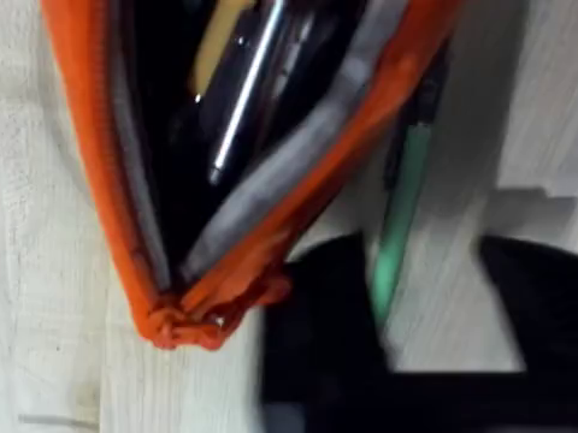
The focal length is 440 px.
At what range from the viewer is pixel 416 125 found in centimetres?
17.4

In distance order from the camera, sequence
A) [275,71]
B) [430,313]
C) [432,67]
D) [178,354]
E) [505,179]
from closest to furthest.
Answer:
[275,71]
[432,67]
[505,179]
[430,313]
[178,354]

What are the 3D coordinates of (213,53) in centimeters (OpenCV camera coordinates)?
(-2.7, -5.8, 16.0)

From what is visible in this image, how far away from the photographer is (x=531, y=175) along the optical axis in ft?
0.610

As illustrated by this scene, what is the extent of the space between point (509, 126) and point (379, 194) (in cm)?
6.1

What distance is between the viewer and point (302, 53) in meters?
0.156

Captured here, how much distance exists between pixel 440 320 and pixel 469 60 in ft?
0.413

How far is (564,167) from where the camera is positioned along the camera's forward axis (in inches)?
7.22

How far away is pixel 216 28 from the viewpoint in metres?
0.162

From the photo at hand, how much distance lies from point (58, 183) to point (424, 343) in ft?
0.633

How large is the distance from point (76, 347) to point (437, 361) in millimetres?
192

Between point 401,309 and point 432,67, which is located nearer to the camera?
point 432,67

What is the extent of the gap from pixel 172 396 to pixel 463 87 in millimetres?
219

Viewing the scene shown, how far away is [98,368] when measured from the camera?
0.246 m

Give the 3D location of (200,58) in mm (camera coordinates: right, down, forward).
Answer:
(-31, -56, 158)

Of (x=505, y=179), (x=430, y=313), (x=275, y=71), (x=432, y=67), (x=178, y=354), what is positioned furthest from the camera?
(x=178, y=354)

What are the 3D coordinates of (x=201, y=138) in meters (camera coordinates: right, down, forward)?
(-0.030, -0.027, 0.156)

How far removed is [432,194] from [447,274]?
0.143 feet

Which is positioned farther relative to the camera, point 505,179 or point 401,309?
point 401,309

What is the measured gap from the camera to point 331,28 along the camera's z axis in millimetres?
157

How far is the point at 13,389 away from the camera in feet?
0.839

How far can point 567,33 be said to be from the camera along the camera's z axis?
16.3 centimetres
